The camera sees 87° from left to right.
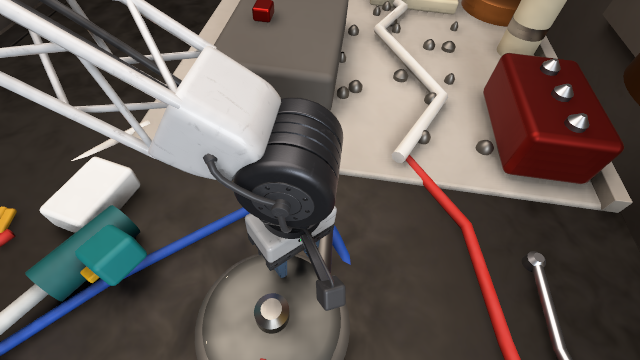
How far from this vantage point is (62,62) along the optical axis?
2.608 feet

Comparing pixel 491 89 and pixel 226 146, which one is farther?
pixel 491 89

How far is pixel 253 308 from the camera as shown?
0.443 metres

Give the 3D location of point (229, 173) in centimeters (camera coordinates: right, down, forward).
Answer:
(-7.5, -0.5, 27.7)

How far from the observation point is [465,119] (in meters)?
0.735

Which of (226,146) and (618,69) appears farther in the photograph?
(618,69)

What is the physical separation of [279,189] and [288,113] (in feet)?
0.234

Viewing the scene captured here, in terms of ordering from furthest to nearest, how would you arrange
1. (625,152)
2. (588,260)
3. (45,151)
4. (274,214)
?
(625,152), (45,151), (588,260), (274,214)

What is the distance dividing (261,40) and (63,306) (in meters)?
0.569

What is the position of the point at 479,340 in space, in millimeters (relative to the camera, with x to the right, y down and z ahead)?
(224, 225, 471)

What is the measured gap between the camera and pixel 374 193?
0.614 m

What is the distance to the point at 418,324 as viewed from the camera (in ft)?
1.574

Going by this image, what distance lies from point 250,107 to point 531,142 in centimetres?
51.3

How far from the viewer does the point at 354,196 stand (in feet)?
1.994

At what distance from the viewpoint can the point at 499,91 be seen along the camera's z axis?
696 millimetres

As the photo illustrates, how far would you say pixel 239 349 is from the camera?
41.3 centimetres

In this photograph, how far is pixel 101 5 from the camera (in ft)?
3.153

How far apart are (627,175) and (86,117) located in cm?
209.2

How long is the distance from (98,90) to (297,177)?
0.702 metres

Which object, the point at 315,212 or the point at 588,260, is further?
the point at 588,260

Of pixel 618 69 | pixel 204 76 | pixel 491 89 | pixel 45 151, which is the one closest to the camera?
pixel 204 76

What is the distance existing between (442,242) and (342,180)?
0.204 meters

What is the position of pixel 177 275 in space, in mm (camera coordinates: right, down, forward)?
(-213, 143, 503)
